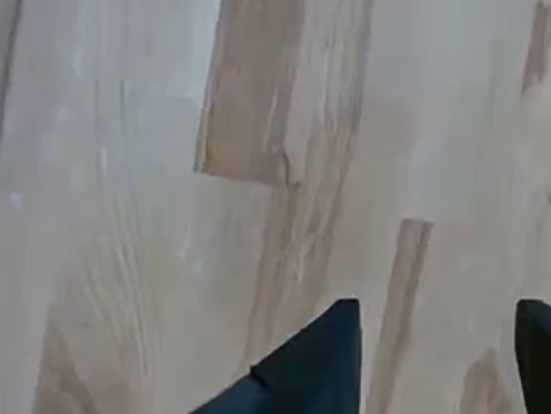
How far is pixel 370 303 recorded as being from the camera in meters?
0.25

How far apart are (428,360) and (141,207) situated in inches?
5.50

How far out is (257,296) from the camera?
0.24 metres

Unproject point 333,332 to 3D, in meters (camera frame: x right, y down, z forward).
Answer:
(0.009, 0.019, 0.088)

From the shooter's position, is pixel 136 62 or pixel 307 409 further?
pixel 136 62

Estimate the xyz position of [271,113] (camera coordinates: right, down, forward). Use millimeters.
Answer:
(0, -38, 240)

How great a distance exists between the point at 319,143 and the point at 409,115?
42 millimetres

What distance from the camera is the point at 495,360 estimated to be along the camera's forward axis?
0.832 feet

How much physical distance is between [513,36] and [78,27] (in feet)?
0.59

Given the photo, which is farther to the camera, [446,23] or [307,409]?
[446,23]

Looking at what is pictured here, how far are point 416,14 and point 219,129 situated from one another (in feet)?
0.32

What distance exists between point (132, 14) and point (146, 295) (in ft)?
0.35

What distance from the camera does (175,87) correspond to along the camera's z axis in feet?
0.78

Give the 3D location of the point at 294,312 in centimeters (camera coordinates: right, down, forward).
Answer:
(0.9, 4.5, 24.5)

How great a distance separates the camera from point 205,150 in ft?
0.78

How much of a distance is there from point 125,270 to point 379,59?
0.14 meters

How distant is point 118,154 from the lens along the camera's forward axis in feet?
0.78

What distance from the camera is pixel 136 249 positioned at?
23.8 cm

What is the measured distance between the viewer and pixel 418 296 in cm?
24.9

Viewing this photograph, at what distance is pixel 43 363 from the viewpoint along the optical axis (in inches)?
9.35
